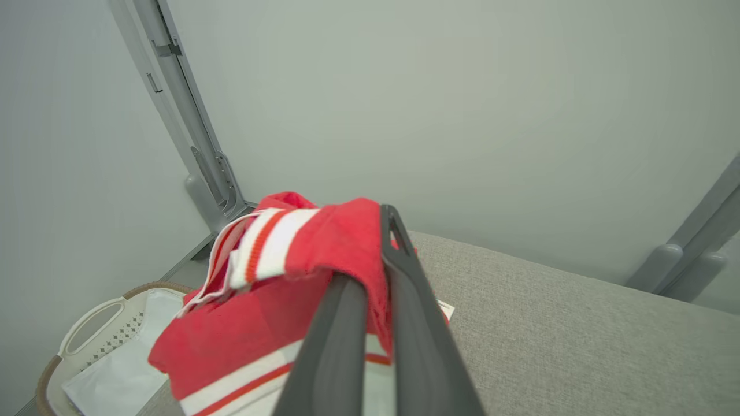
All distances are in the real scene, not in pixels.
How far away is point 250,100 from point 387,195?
14.34 inches

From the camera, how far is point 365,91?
496 millimetres

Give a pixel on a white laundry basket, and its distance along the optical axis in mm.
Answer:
[87, 329], 461 mm

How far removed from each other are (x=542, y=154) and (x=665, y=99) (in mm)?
157

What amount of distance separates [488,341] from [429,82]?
0.377 m

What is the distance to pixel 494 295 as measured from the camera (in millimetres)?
245

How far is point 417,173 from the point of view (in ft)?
1.809

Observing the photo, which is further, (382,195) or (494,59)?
(382,195)

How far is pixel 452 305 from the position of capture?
0.237 meters

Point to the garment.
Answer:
[261, 323]

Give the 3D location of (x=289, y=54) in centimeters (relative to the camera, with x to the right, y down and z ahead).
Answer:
(-14.8, -26.4, 50.9)

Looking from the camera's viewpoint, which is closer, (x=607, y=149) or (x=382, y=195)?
(x=607, y=149)

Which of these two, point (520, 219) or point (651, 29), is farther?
point (520, 219)

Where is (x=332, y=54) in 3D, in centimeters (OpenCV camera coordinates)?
(-6.7, -24.8, 48.0)

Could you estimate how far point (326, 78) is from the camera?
0.510 metres

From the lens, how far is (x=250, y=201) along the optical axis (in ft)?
2.714

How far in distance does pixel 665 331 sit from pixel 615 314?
3.7 cm

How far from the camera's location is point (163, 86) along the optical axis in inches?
21.43

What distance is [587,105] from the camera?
38.2 cm
